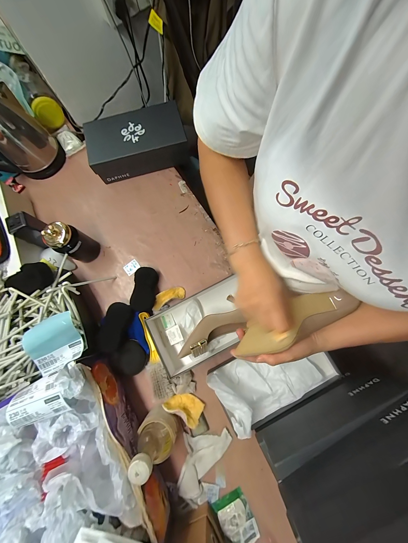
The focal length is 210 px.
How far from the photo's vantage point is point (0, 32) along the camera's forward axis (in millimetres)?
590

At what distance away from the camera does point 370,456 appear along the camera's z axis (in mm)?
301

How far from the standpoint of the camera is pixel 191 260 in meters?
0.64

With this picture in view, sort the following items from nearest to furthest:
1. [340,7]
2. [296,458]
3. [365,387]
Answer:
[340,7] → [296,458] → [365,387]

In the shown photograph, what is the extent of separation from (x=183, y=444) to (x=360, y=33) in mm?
769

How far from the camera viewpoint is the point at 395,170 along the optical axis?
0.16m

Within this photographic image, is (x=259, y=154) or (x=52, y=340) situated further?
(x=52, y=340)

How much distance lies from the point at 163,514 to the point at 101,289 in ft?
1.80

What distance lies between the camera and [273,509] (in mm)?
504

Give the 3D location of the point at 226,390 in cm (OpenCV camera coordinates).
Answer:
(5.1, 27.2, 47.3)

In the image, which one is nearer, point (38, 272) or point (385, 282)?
point (385, 282)

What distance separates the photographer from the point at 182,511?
19.87 inches

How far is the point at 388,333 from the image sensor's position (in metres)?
0.33

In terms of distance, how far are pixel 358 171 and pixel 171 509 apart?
738 mm

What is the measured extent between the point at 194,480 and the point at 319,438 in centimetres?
34.0

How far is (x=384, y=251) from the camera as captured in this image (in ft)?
0.63

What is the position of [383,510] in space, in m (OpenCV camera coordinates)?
(0.199, 0.265, 0.230)

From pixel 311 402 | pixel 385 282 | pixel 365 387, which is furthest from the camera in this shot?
pixel 311 402

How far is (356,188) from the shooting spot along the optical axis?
0.590 ft

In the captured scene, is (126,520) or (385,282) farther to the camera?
(126,520)

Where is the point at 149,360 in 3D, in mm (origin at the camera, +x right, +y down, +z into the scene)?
(-146, 239, 559)

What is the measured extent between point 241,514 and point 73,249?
771 millimetres

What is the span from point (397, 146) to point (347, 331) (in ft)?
0.97
